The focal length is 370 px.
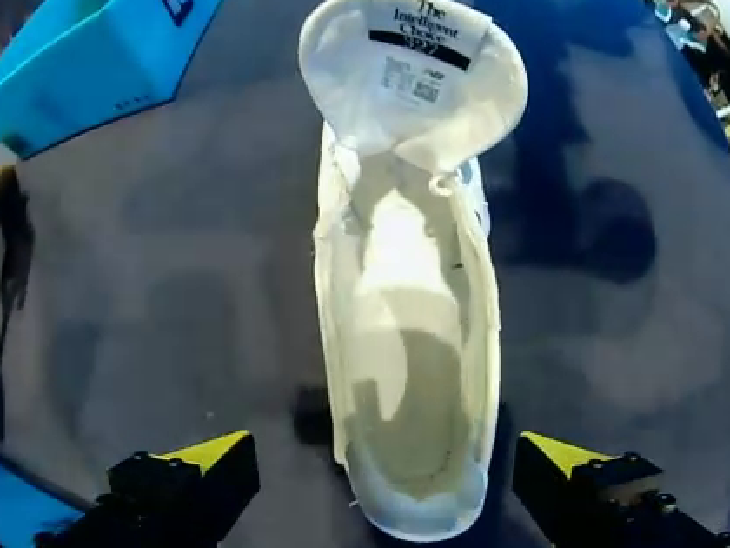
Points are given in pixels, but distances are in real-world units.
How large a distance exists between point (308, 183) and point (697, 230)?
34.8 cm

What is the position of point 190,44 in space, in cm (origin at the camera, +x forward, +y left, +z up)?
(32.7, 20.3, 26.5)

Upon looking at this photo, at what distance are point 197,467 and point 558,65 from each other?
413 mm

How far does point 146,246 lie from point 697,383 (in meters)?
0.472

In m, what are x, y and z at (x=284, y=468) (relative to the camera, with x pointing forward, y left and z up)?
(0.214, 0.055, -0.127)

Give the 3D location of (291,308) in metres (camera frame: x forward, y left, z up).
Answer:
(0.243, 0.050, -0.023)

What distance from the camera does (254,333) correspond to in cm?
24.1

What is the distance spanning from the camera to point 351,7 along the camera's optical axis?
9.1 cm

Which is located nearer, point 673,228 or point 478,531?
point 478,531

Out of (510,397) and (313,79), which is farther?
(510,397)

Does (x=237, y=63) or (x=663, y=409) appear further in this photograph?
(x=237, y=63)

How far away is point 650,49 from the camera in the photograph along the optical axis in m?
0.302

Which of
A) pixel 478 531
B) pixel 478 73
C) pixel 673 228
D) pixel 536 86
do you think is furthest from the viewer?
pixel 536 86

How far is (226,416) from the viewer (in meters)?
0.226

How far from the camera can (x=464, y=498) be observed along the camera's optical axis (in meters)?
0.106

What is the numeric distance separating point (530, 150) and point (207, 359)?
0.293 m

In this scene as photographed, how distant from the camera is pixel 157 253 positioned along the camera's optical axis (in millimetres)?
267

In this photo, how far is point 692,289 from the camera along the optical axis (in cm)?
21.9

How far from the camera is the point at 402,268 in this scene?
23.5 cm

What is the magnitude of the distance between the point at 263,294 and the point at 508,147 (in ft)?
0.714

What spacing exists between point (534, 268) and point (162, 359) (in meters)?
0.278

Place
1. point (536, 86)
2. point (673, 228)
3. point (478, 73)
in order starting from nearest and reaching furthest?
1. point (478, 73)
2. point (673, 228)
3. point (536, 86)

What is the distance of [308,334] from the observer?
9.34 inches
